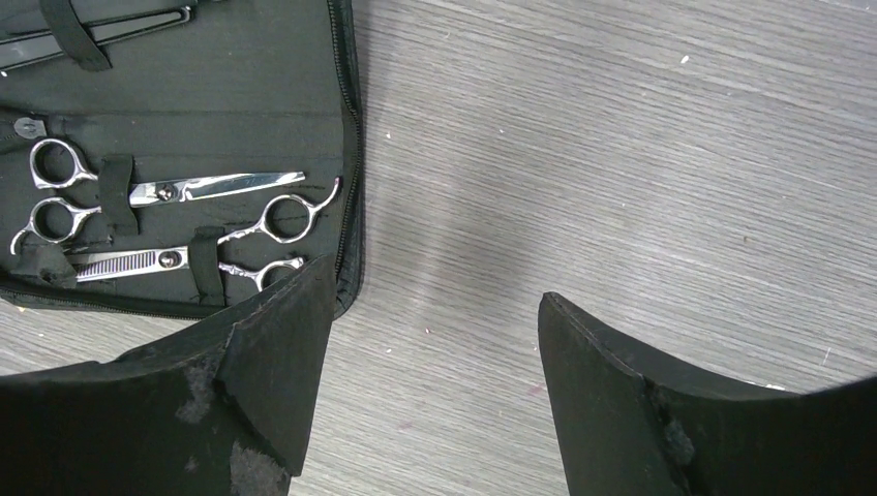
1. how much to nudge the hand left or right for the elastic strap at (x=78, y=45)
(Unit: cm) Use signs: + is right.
-17.3
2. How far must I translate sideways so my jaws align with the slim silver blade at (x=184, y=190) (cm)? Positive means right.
-13.4
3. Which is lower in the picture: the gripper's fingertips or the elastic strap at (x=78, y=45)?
the gripper's fingertips
